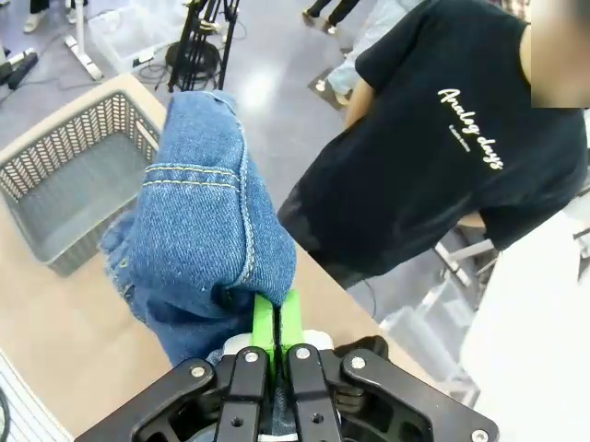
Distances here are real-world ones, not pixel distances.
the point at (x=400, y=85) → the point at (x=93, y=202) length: 59.5 cm
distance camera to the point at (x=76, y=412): 43.1 cm
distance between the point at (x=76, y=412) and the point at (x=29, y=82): 190.8 cm
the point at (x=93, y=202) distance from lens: 57.1 cm
